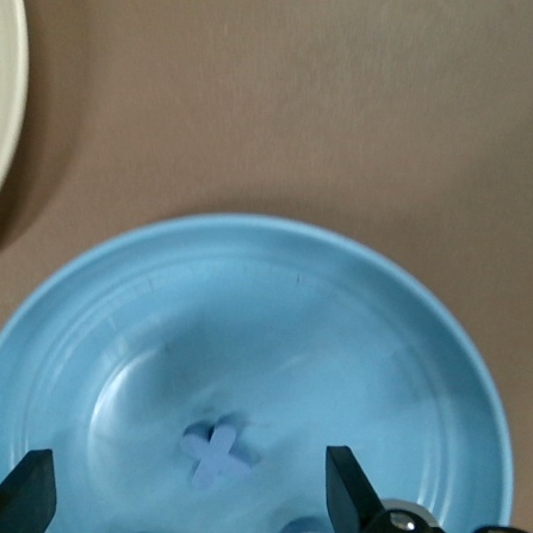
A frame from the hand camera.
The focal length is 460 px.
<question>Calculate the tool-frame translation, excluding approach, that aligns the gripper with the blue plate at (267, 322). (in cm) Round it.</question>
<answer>To center the blue plate at (267, 322) on the tool axis, the gripper moves 3 centimetres right and 4 centimetres up.</answer>
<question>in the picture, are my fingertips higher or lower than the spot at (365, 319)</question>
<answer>In the picture, the fingertips appear lower than the spot at (365, 319).</answer>
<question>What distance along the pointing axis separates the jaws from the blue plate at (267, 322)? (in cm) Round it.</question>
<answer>Along where the gripper points, the separation between its tips and the blue plate at (267, 322) is 2 centimetres.</answer>
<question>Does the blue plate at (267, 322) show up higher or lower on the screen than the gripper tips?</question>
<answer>In the picture, the blue plate at (267, 322) appears higher than the gripper tips.</answer>
